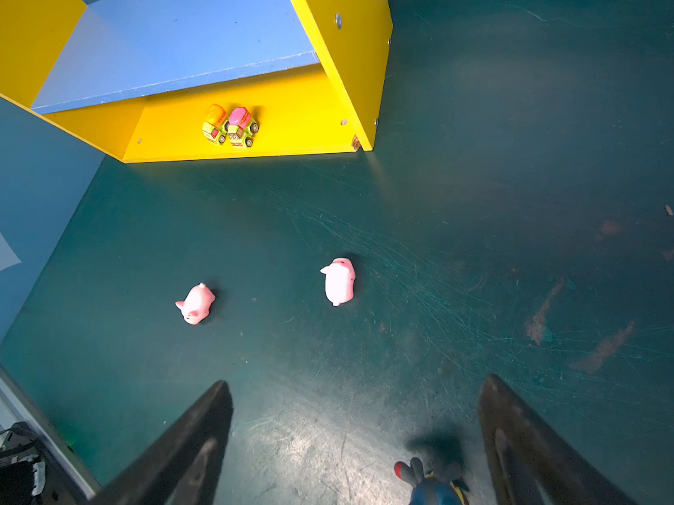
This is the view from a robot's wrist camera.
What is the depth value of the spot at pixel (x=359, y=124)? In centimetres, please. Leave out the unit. 31.0
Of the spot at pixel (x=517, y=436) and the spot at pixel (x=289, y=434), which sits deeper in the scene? spot at pixel (x=289, y=434)
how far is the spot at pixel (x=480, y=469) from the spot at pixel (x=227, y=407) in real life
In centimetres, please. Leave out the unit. 23.8
